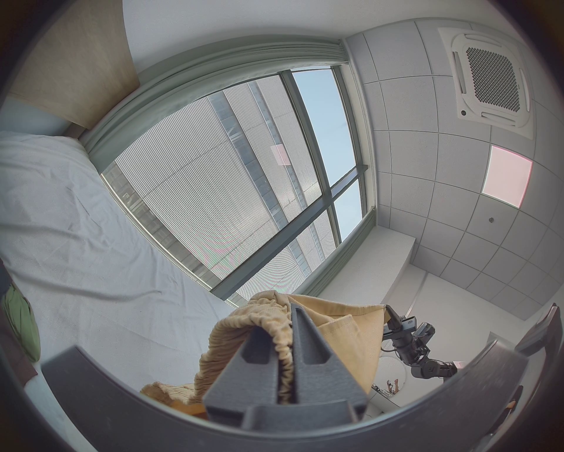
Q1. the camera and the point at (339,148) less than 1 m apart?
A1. no

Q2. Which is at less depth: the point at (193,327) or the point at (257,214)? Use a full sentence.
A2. Of the point at (193,327) and the point at (257,214), the shallower in depth is the point at (193,327).

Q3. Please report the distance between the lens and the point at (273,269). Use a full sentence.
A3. The point at (273,269) sits 1.62 m from the camera.

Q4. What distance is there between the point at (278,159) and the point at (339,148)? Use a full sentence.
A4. Between the point at (278,159) and the point at (339,148), the distance is 1.01 m.

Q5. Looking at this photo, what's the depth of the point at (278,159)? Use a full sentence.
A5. The depth of the point at (278,159) is 1.36 m.

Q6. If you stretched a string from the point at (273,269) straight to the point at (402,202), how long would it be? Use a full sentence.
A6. The point at (273,269) and the point at (402,202) are 2.17 m apart.

